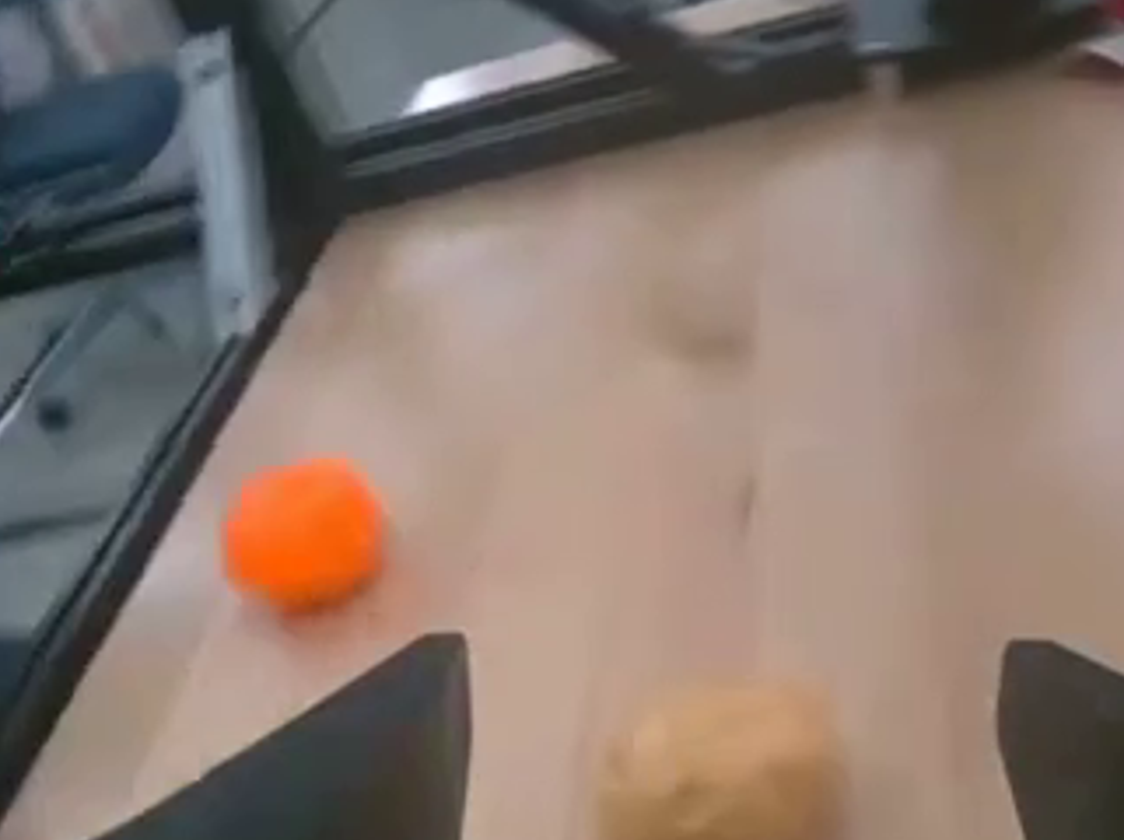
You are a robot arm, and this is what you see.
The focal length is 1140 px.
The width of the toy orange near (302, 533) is five centimetres.
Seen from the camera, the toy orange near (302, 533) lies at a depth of thirty-six centimetres.
